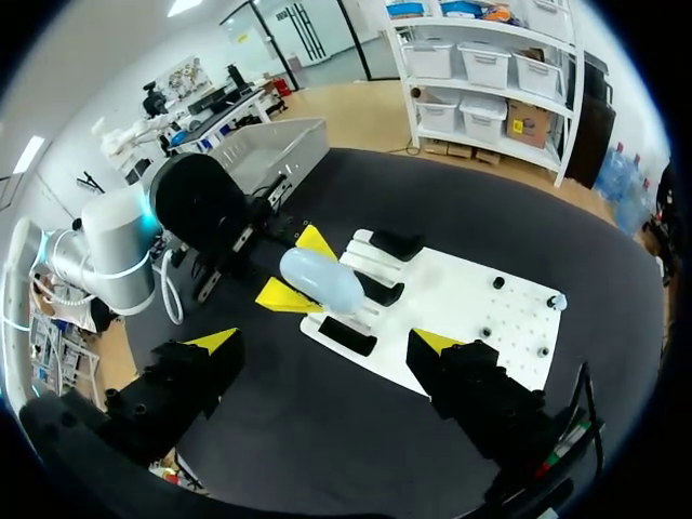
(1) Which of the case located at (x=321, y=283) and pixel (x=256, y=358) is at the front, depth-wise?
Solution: case located at (x=321, y=283)
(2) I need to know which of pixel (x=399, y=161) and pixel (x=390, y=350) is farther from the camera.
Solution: pixel (x=399, y=161)
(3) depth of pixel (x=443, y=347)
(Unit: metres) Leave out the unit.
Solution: 0.08
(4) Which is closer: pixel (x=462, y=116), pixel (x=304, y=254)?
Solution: pixel (x=304, y=254)
